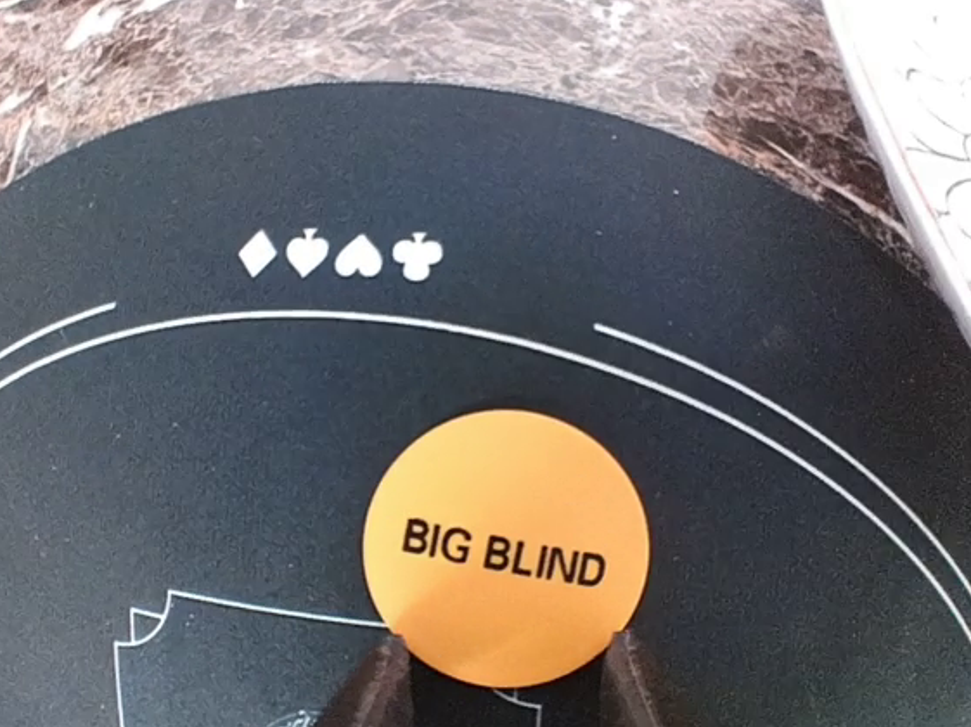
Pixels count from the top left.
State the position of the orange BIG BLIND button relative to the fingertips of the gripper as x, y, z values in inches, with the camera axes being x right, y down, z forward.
(0.0, -0.9, 0.2)
